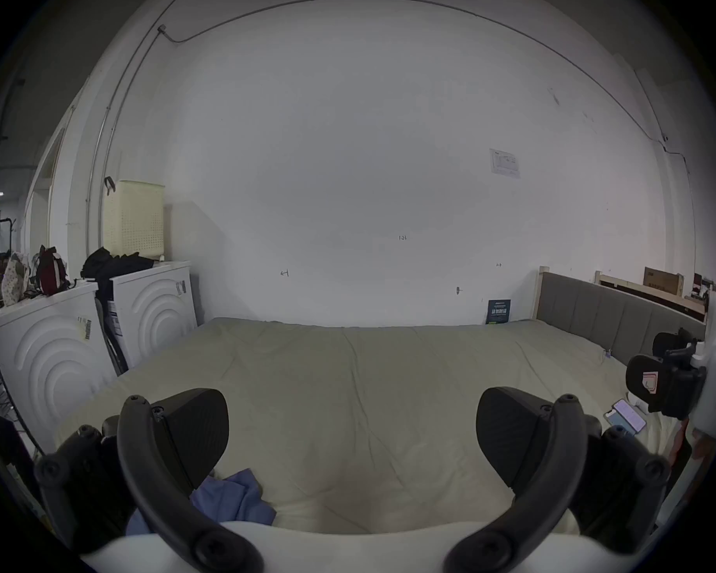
Depth reading at the spot at (454, 137), in centimeters? A rough figure will do.
102
Of the spot at (350, 276) and the spot at (280, 401), which one is farther from the camera?
spot at (350, 276)
How far is the spot at (306, 246) from me, looking through this camera, in centimeters? A rough figure will do.
116
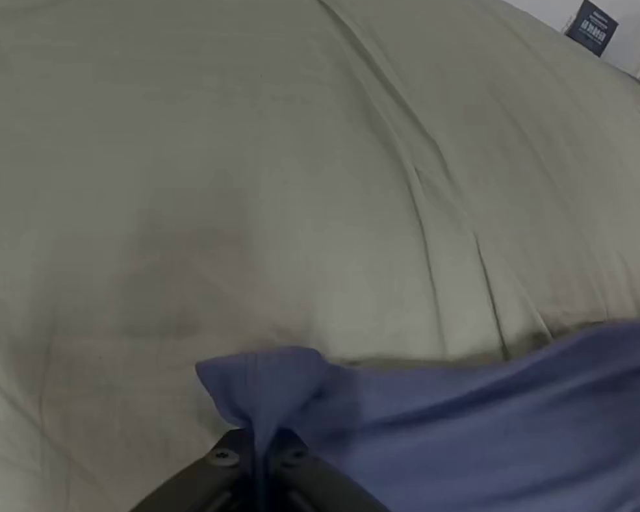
Depth reading at the spot at (104, 30), in centimeters? A rough figure will do.
21
Of the spot at (279, 78) and the spot at (479, 424), which one is farther from the camera?
spot at (279, 78)
How far is the spot at (540, 188) from me, looking through this camera, in centimeters? A rough figure will do.
24
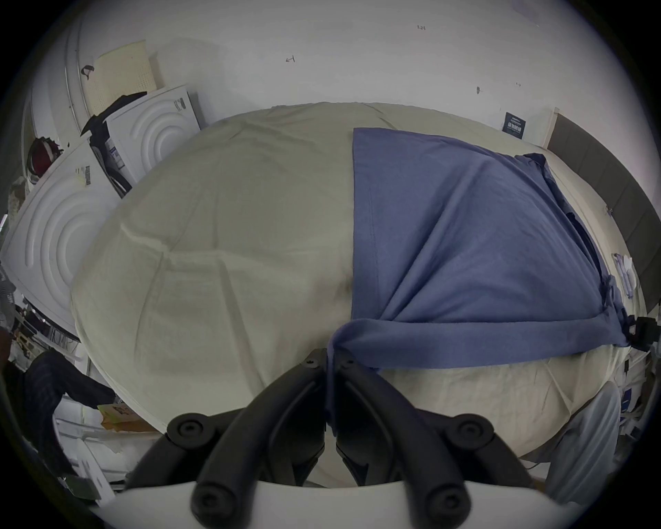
Depth reading at the spot at (187, 238), in centimeters? A rough figure will do.
22
Of the spot at (451, 184) and the spot at (376, 352), which one is farther from the camera?
spot at (451, 184)
How far is the spot at (295, 103) from me, looking through this camera, in centimeters? A rough figure will do.
80
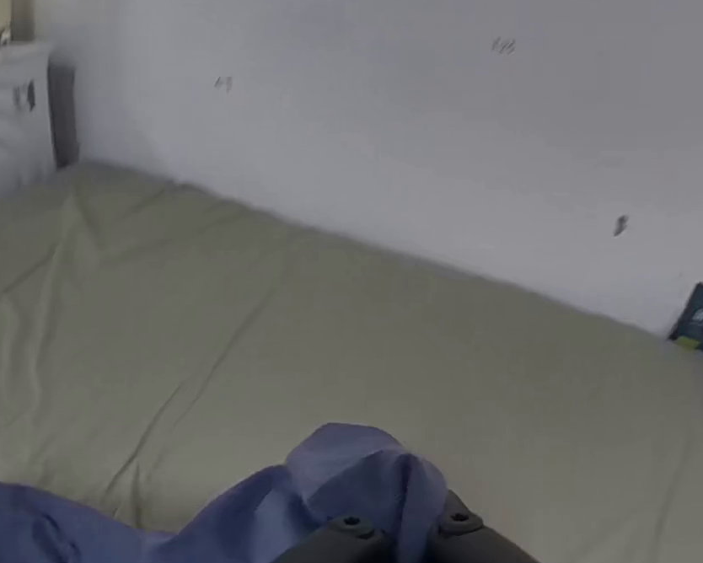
Depth reading at the spot at (409, 363), in centimeters? A rough figure will do.
73
Of the spot at (614, 333) and the spot at (180, 340), which one is farther from the camera?
spot at (614, 333)
How far is the spot at (460, 221) from me, looking through this camera, in centimeters? A rough figure will do.
103
